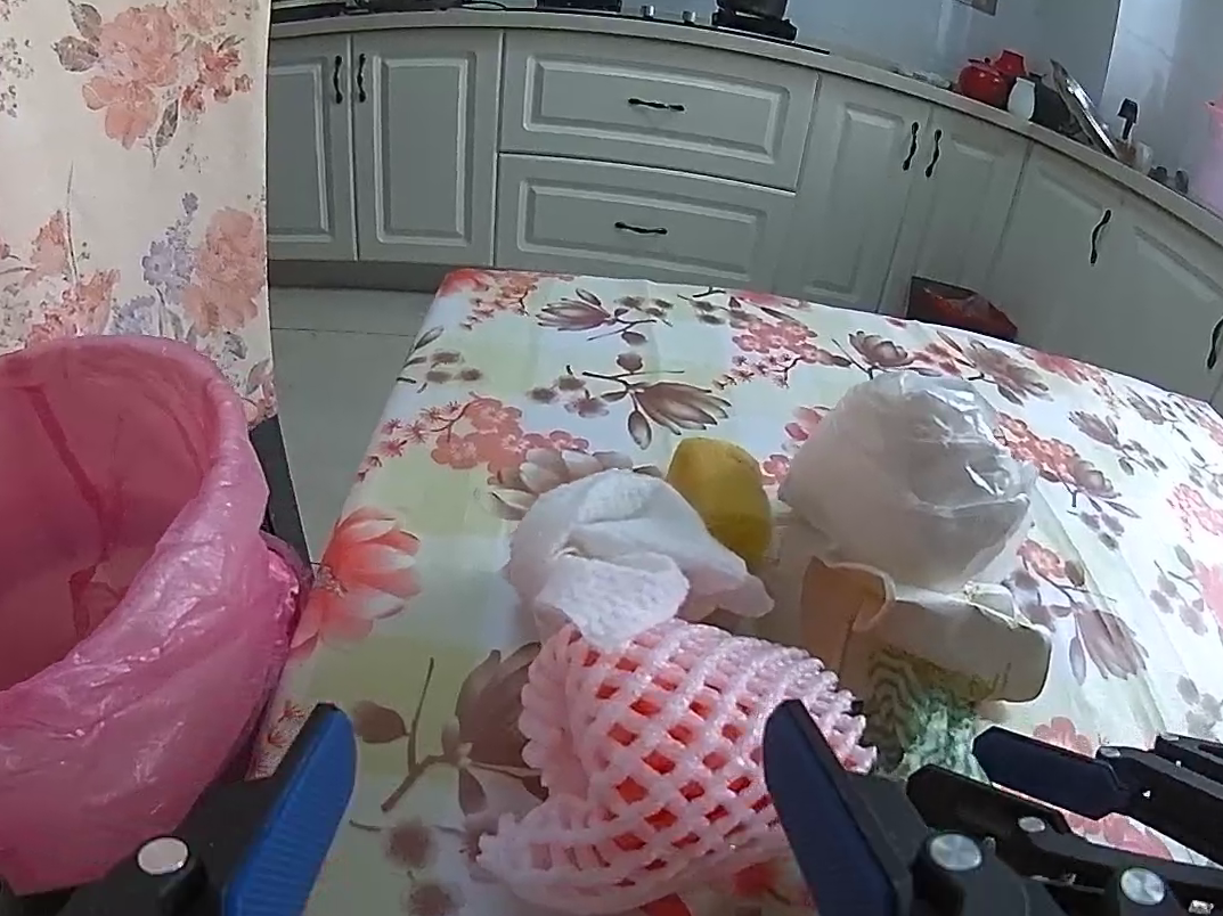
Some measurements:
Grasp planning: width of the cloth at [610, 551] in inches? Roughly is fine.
2 inches.
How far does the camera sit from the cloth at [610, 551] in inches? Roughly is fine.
7 inches.
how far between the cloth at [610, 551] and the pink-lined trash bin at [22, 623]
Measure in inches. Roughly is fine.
14 inches.
